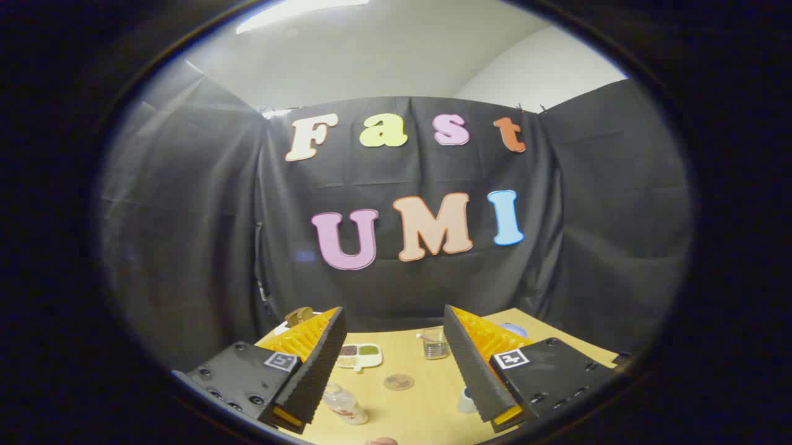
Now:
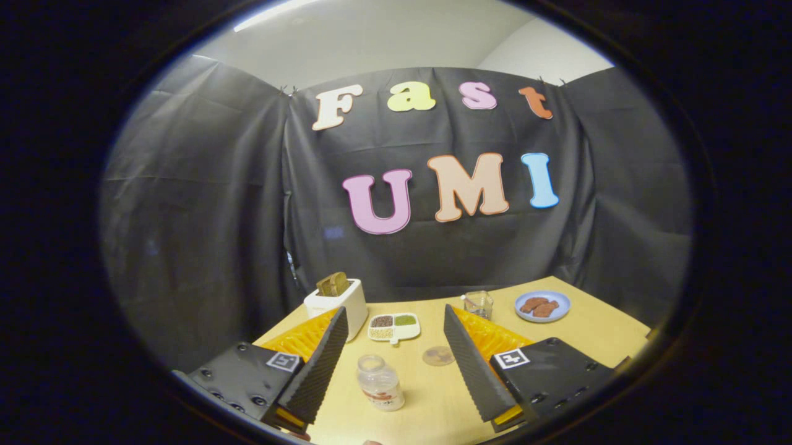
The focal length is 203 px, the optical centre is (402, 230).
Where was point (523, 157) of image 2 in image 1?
[490, 195]
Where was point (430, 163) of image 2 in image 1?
[396, 204]
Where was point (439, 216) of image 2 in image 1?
[403, 256]
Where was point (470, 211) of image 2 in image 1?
[433, 251]
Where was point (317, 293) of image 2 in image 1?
[286, 327]
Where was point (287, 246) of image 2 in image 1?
[258, 276]
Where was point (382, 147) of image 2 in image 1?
[351, 185]
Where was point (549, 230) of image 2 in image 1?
[513, 265]
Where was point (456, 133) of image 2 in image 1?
[425, 171]
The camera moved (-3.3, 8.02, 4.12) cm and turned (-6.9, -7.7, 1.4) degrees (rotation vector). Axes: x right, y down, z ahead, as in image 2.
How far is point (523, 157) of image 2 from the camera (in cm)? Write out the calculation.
In image 1: (490, 195)
Lens distortion: too large to triangulate
Depth ≈ 77.7 cm
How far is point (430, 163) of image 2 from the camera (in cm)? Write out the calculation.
In image 1: (396, 204)
Lens distortion: too large to triangulate
Depth ≈ 80.7 cm
